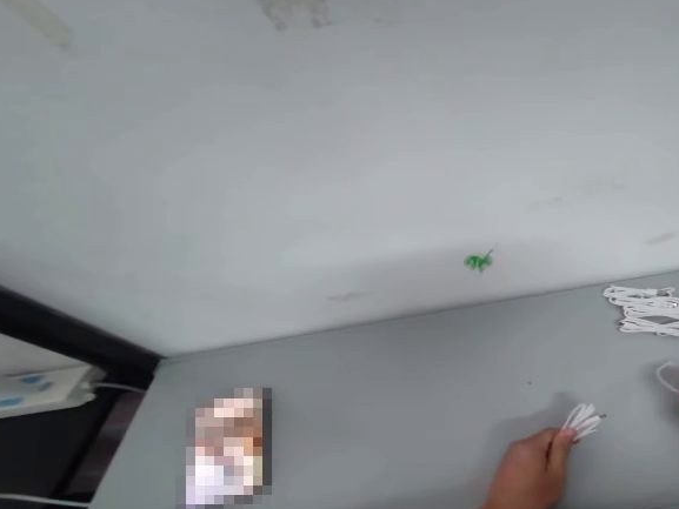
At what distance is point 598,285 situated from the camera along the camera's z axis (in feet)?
1.573

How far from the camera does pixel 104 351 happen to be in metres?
0.696

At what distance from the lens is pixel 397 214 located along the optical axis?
52.8 cm

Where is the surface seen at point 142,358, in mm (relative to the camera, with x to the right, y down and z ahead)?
(-266, 210, 707)

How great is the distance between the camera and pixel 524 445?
0.957 feet

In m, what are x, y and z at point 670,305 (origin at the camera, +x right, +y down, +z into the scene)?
(0.433, 0.078, 0.396)

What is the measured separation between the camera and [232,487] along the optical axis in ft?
1.552

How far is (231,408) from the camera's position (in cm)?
54.9

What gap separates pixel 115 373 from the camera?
72.6 cm

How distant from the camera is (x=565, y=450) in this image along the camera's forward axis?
0.272 meters

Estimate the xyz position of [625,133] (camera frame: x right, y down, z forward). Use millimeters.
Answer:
(353, -227, 442)

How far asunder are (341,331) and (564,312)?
0.320 metres

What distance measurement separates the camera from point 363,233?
548 millimetres
